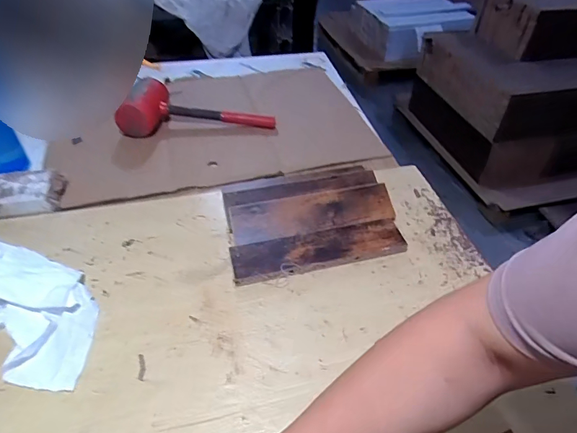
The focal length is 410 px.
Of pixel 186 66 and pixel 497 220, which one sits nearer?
pixel 186 66

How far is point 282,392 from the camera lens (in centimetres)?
44.5

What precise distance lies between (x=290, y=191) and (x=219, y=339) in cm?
25.4

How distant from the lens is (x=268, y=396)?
443 millimetres

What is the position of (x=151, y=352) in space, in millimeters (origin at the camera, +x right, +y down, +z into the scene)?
(-160, 159, 484)

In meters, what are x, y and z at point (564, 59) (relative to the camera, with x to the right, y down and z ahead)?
(1.478, -0.838, 2.096)

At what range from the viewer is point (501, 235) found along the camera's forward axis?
6.282 feet

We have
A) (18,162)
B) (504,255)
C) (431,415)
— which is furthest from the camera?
(504,255)

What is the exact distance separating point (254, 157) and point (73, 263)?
44.9cm

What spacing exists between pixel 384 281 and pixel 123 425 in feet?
1.14

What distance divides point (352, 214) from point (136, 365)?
0.36m

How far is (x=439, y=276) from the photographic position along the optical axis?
1.838ft

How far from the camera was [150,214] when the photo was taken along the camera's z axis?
662 mm

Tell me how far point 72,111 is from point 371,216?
0.62 m

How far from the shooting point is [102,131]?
85.1cm

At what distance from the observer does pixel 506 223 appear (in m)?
1.95

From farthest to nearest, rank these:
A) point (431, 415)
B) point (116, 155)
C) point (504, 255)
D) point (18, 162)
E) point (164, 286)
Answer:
point (504, 255) > point (116, 155) > point (18, 162) > point (164, 286) > point (431, 415)

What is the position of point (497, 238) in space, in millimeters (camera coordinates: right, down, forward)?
(1012, 108, 1920)

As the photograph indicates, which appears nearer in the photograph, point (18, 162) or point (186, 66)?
point (18, 162)

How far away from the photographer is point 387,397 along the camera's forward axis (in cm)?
27.6

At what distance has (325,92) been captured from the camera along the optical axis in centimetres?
117.6

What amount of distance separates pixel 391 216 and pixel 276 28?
5.923ft

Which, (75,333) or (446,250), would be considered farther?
(446,250)
